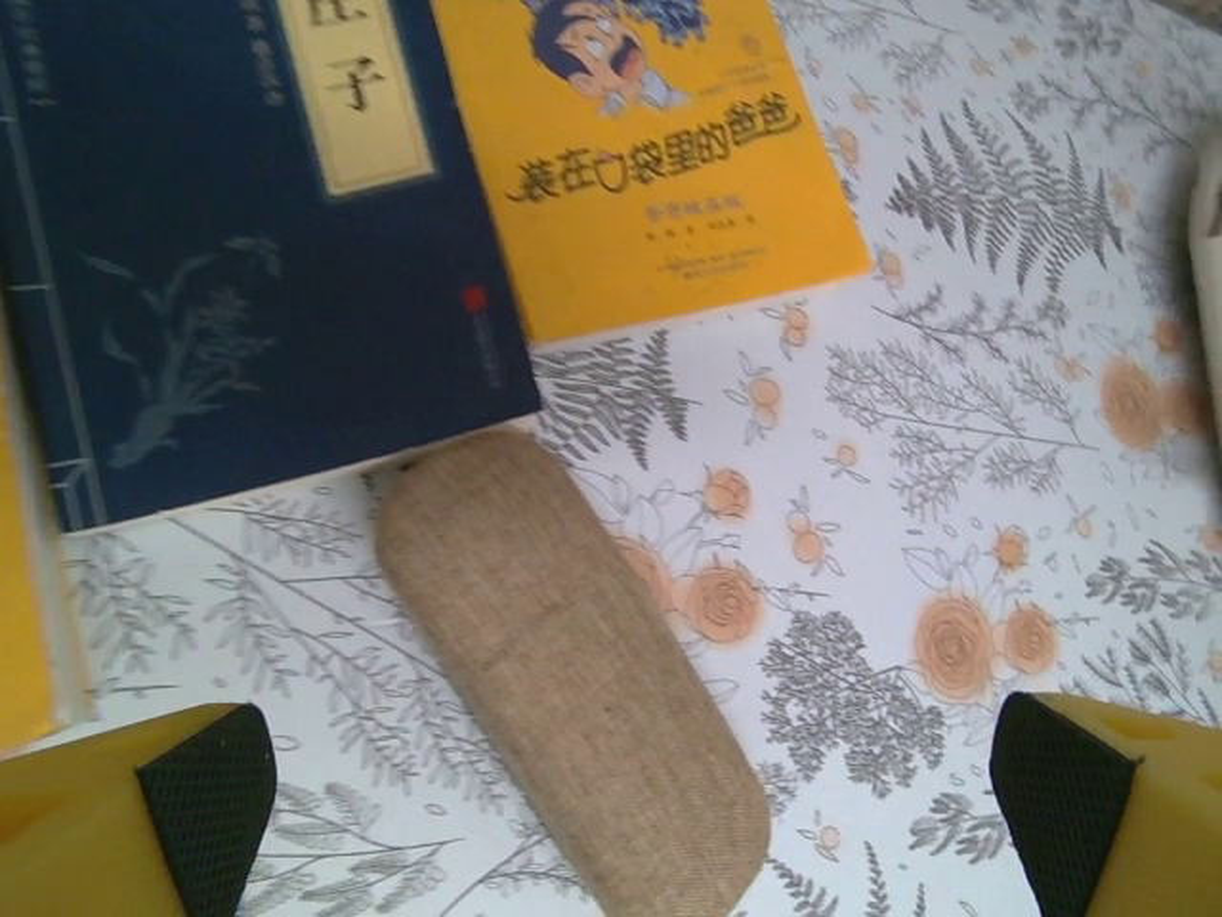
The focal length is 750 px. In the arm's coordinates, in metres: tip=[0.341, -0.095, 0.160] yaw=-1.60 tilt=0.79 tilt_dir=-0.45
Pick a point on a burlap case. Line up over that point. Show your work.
Burlap case: pixel (575, 690)
Where the gripper would land: (463, 692)
Error right in the image ≈ 0.029 m
Error up in the image ≈ 0.000 m
Image right, in the arm's axes = (cos(yaw), sin(yaw)) = (cos(-1.60), sin(-1.60)) = (-0.029, -1.000)
Image up, in the arm's axes = (-sin(yaw), cos(yaw)) = (1.000, -0.029)
Move = error right × image right + error up × image up = 0.029 × (-0.029, -1.000) + 0.000 × (1.000, -0.029) = (-0.001, -0.029) m
New position = tip + move = (0.341, -0.095) + (-0.001, -0.029) = (0.340, -0.124) m
Length of the move = √((-0.001)² + (-0.029)²) = 0.029 m
Lined up before moving (within 0.02 m)? 0.029 ≥ 0.02, so no
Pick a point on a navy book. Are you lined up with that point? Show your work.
Navy book: pixel (212, 230)
Where the gripper would land: (463, 692)
Error right in the image ≈ -0.076 m
Error up in the image ≈ 0.126 m
Image right, in the arm's axes = (cos(yaw), sin(yaw)) = (cos(-1.60), sin(-1.60)) = (-0.029, -1.000)
Image up, in the arm's axes = (-sin(yaw), cos(yaw)) = (1.000, -0.029)
Move = error right × image right + error up × image up = -0.076 × (-0.029, -1.000) + 0.126 × (1.000, -0.029) = (0.128, 0.072) m
New position = tip + move = (0.341, -0.095) + (0.128, 0.072) = (0.469, -0.023) m
Length of the move = √(0.128² + 0.072²) = 0.147 m
Lined up (within 0.02 m)? 0.147 ≥ 0.02, so no
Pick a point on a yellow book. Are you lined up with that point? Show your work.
Yellow book: pixel (631, 134)
Where the gripper would land: (463, 692)
Error right in the image ≈ 0.054 m
Error up in the image ≈ 0.194 m
Image right, in the arm's axes = (cos(yaw), sin(yaw)) = (cos(-1.60), sin(-1.60)) = (-0.029, -1.000)
Image up, in the arm's axes = (-sin(yaw), cos(yaw)) = (1.000, -0.029)
Move = error right × image right + error up × image up = 0.054 × (-0.029, -1.000) + 0.194 × (1.000, -0.029) = (0.192, -0.060) m
New position = tip + move = (0.341, -0.095) + (0.192, -0.060) = (0.533, -0.155) m
Length of the move = √(0.192² + (-0.060)²) = 0.201 m
Lined up (within 0.02 m)? 0.201 ≥ 0.02, so no
